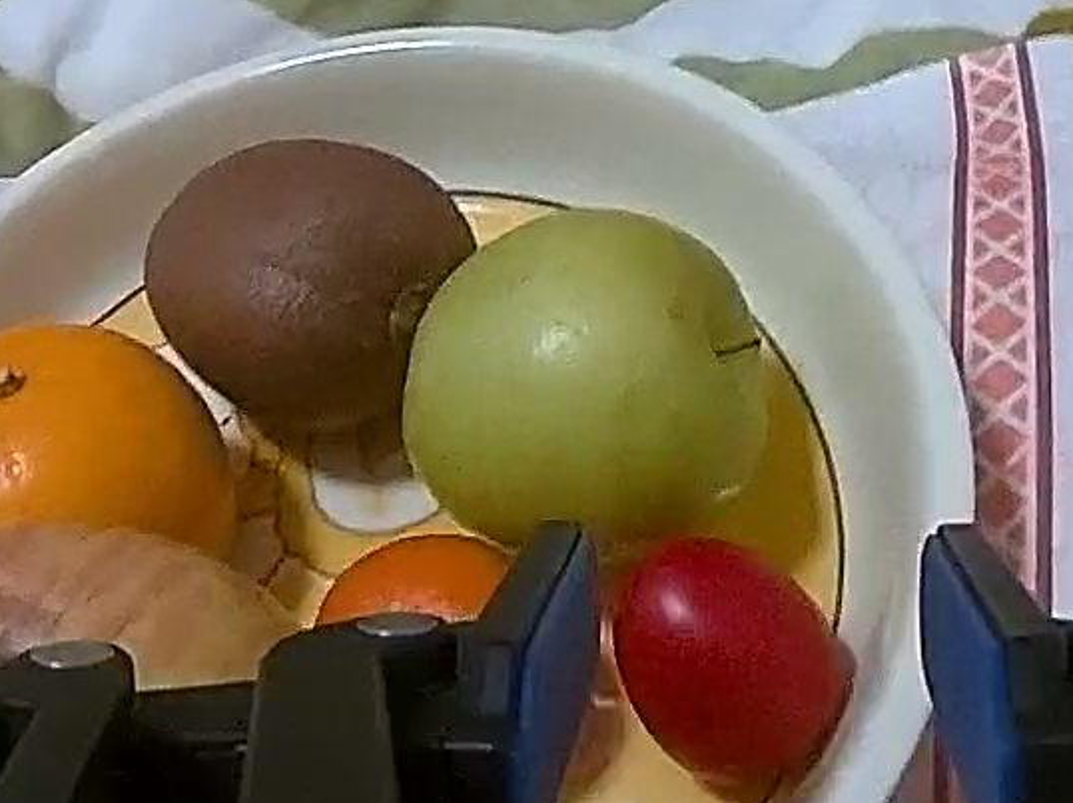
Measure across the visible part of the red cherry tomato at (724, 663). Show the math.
Physical span ≈ 2.8 cm
Opposite edges: (647, 731), (805, 594)
Span in pixels = √((805 − 647)² + (731 − 594)²) = 209 px
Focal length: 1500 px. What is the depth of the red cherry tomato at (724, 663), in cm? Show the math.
Depth = focal length × physical span / span in pixels = 1500 × 2.8 / 209 = 20.1 cm
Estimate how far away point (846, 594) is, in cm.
21.9
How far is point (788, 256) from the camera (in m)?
0.246
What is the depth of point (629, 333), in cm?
20.4
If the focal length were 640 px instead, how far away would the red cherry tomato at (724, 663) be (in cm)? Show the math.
Depth = focal length × physical span / span in pixels = 640 × 2.8 / 209 = 8.6 cm
